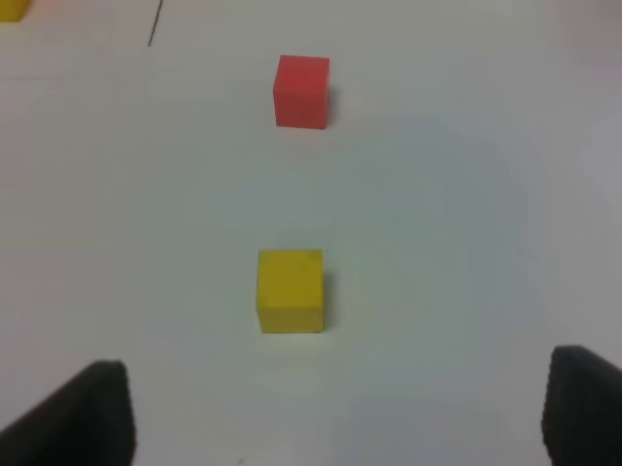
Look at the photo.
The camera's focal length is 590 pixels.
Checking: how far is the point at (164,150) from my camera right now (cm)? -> It's roughly 47.0cm from the lens.
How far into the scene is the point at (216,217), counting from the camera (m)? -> Roughly 0.432m.
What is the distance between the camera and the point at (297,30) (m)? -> About 0.561m from the camera.
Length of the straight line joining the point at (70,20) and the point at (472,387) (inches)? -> I'd say 19.2in.
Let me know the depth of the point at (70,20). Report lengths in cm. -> Roughly 56.8cm from the viewpoint.
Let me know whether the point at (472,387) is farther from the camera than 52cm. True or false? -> False.
